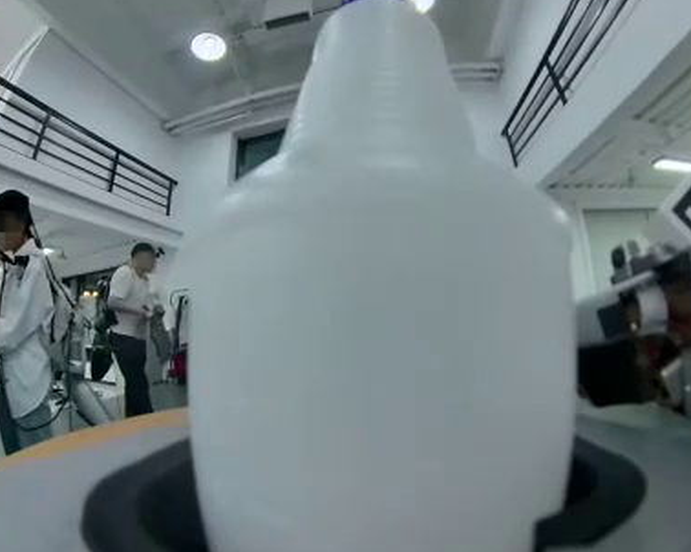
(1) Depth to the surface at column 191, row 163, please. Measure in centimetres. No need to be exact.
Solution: Estimated at 379 centimetres.
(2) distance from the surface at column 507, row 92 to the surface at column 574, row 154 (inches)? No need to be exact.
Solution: The distance is about 66 inches.
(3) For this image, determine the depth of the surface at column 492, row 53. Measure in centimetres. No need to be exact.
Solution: The camera is 284 centimetres from the surface at column 492, row 53.
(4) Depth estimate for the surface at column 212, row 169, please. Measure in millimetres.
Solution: Around 3741 millimetres.
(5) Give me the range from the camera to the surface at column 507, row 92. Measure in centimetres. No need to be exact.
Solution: Its depth is about 292 centimetres.
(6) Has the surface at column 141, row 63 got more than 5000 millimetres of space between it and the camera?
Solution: No.
